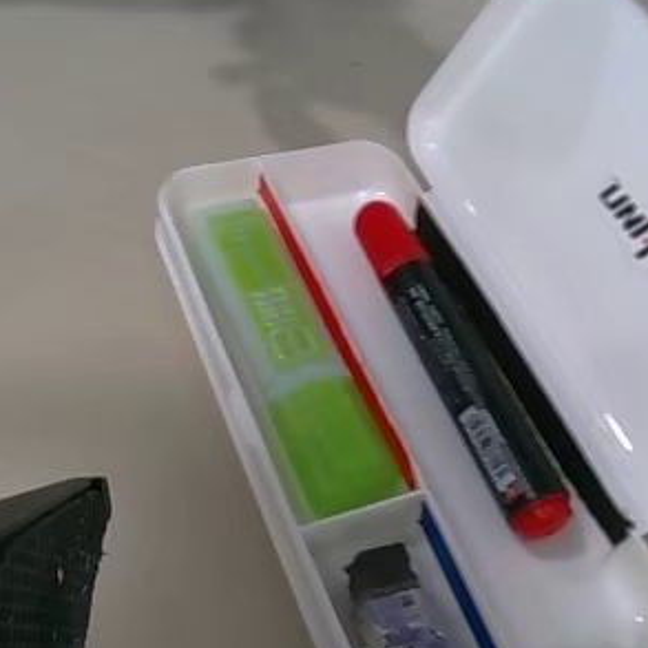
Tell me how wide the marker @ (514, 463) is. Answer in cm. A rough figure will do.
2 cm.
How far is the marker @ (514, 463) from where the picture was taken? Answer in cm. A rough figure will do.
25 cm.
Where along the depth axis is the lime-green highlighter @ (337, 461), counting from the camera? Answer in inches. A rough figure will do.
10 in.
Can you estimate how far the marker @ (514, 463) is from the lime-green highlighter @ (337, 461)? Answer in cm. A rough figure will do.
5 cm.
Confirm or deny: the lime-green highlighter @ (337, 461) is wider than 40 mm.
No.
